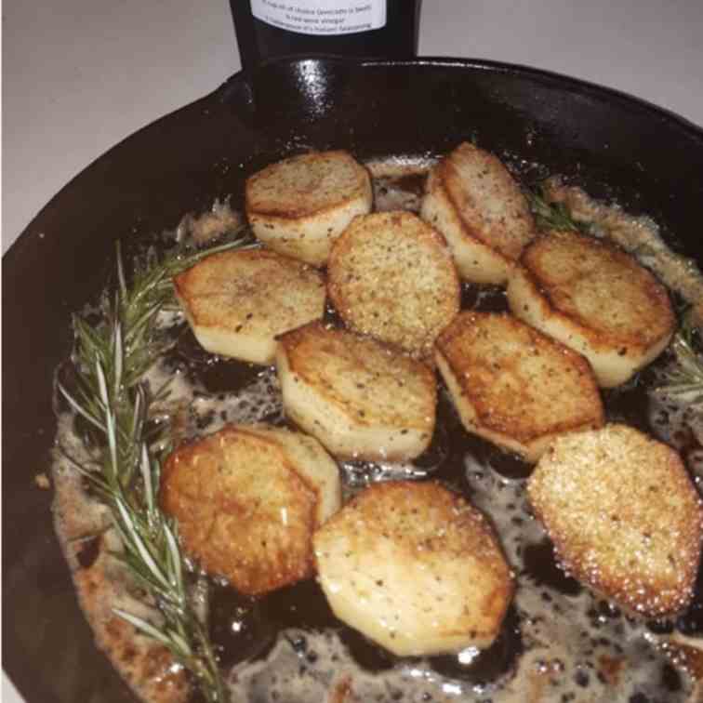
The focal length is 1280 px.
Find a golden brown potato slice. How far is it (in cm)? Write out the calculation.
Location: (415, 569)
Edge pixels: (324, 526), (504, 614)
Apparent size = sqrt((504 - 324)**2 + (614 - 526)**2) = 200 px
True size ~ 5.3 cm
Distance from the camera = focal length * true size / apparent size = 1280 * 5.3 / 200 = 33.9 cm
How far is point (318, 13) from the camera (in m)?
0.41
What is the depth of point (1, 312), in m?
0.36
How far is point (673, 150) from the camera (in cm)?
40.9
